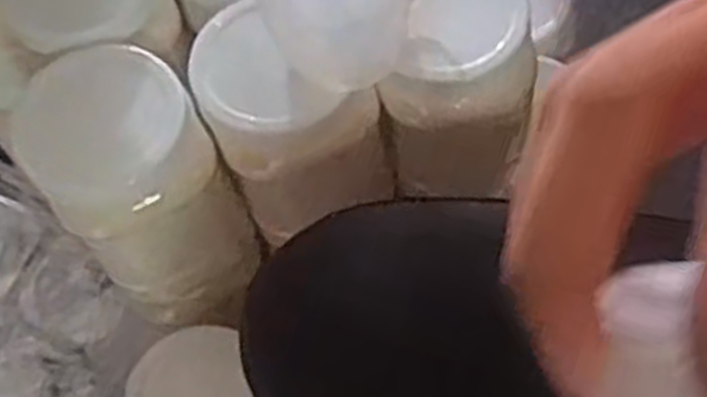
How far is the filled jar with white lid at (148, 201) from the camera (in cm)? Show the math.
Endpoints: (41, 70), (236, 321)
True size ≈ 19.5 cm
Size in pixels = √((236 − 41)² + (321 − 70)²) = 318 px
Focal length ≈ 980 px
Depth = focal length × true size / size in pixels = 980 × 19.5 / 318 = 60.1 cm
